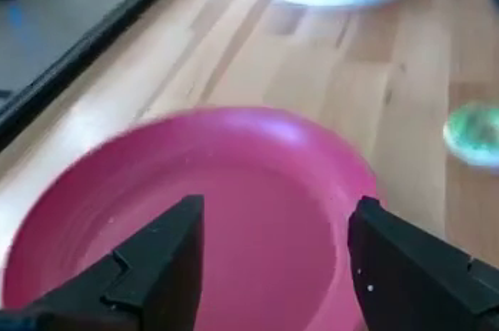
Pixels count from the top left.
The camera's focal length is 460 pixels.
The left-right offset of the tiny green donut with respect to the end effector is 136 mm to the right.
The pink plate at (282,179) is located 178 mm from the end effector's fingertips.
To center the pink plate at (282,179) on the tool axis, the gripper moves 14 mm to the right and 65 mm down.
